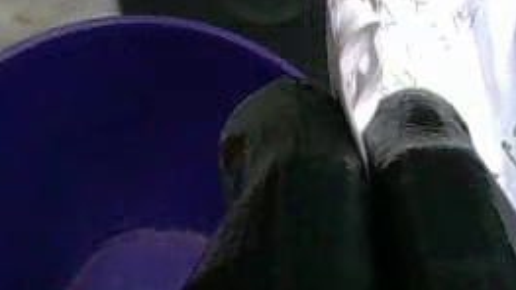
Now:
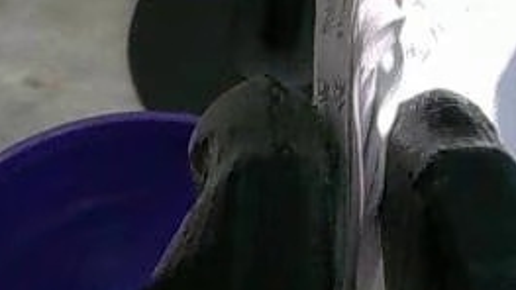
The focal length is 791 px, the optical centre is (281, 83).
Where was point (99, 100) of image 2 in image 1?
hidden
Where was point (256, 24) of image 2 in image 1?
out of view
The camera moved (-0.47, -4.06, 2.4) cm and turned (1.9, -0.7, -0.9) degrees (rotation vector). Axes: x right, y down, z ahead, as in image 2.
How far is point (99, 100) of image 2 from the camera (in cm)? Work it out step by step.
Same point in image 1: hidden, so can't triangulate
Depth by eye ≈ 77.0 cm
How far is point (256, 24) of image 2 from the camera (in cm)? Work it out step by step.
Same point in image 1: out of view, so can't triangulate
Depth by eye ≈ 79.4 cm
